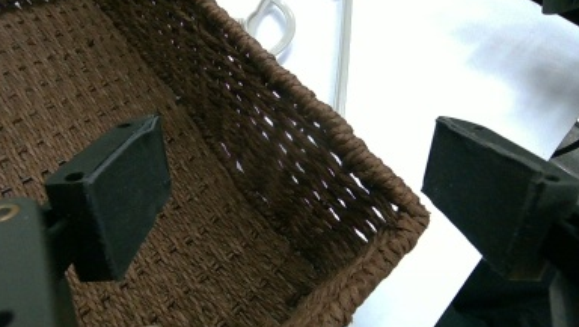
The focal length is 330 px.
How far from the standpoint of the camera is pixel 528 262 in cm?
7.5

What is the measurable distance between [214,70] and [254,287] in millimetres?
139

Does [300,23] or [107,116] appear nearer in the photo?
[107,116]

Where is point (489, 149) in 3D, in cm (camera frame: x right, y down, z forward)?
(4.8, -0.3, 8.0)

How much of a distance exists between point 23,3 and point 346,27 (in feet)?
1.065

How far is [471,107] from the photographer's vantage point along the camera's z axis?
35.0 cm

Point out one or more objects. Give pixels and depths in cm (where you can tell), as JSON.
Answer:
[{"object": "basket wall", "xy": [314, 103], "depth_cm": 14.3}, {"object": "hanger", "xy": [344, 51]}]

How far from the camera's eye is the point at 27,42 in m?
0.276

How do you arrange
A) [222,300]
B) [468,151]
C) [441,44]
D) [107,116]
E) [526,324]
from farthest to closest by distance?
[441,44]
[526,324]
[107,116]
[222,300]
[468,151]

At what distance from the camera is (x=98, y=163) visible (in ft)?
0.222

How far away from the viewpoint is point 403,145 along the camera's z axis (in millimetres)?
302

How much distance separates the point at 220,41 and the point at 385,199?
0.383 feet

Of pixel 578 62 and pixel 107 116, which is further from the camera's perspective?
pixel 578 62

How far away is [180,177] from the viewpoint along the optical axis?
9.44 inches

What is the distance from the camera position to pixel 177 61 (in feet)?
0.779

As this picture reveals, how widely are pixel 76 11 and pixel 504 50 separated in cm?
49.6

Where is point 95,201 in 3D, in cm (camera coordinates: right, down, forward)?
(-3.9, 0.8, 6.5)

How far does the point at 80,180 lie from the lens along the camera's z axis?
63 mm
